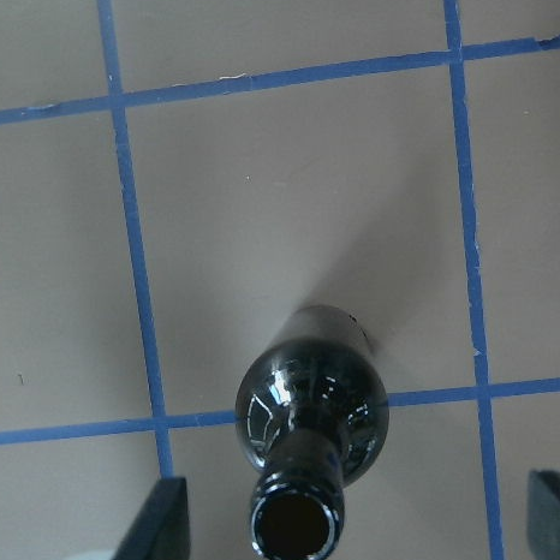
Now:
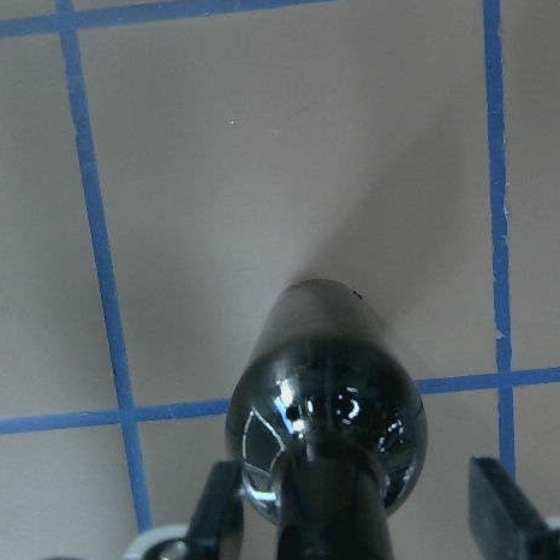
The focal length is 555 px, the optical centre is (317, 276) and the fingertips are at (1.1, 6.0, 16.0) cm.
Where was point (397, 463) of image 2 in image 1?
[360, 435]
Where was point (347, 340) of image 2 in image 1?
[330, 343]
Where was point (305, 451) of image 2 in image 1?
[288, 416]
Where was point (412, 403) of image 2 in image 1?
[377, 393]
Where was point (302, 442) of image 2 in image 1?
[286, 409]
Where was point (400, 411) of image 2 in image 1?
[367, 399]
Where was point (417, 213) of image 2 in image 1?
[401, 249]
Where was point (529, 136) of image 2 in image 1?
[494, 184]
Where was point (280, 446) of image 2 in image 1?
[270, 416]
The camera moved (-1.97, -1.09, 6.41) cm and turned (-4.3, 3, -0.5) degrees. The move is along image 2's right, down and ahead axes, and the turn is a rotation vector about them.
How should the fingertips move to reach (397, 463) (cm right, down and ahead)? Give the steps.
In image 1: (360, 435)
Lens distortion: small
Without the rotation = (360, 435) rotated by (4.3, -3, 0.5) degrees = (329, 391)
Parallax in y = 391 - 463 = -72 px
Pixels from centre = 391 - 276 = 115 px
Depth = (focal length * move down - pixels from centre * move ahead) / parallax = (555 * (-1.09) - 115 * 6.41) / (-72) = (-604.95 - 737.15) / (-72) = -1342.1 / (-72) = 18.6 cm
Right of the camera = (x - centre x) * depth / focal length = (397 - 317) * 18.6 / 555 = 2.7 cm
Down from the camera = (y - centre y) * depth / focal length = (463 - 276) * 18.6 / 555 = 6.3 cm
From the fingertips = (right, down, depth) - fingertips = (2.7, 6.3, 18.6) - (1.1, 6.0, 16.0) = (1.6, 0.3, 2.6) cm
Between the fingers? no
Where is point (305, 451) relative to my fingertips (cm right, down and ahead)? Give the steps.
In image 1: (288, 416)
Lens distortion: small
Without the rotation = (288, 416) rotated by (4.3, -3, 0.5) degrees = (258, 373)
Parallax in y = 373 - 451 = -78 px
Pixels from centre = 373 - 276 = 97 px
Depth = (focal length * move down - pixels from centre * move ahead) / parallax = (555 * (-1.09) - 97 * 6.41) / (-78) = (-604.95 - 621.77) / (-78) = -1226.72 / (-78) = 15.7 cm
Right of the camera = (x - centre x) * depth / focal length = (305 - 317) * 15.7 / 555 = -0.3 cm
Down from the camera = (y - centre y) * depth / focal length = (451 - 276) * 15.7 / 555 = 5.0 cm
From the fingertips = (right, down, depth) - fingertips = (-0.3, 5.0, 15.7) - (1.1, 6.0, 16.0) = (-1.4, -1.0, -0.3) cm
Between the fingers? maybe
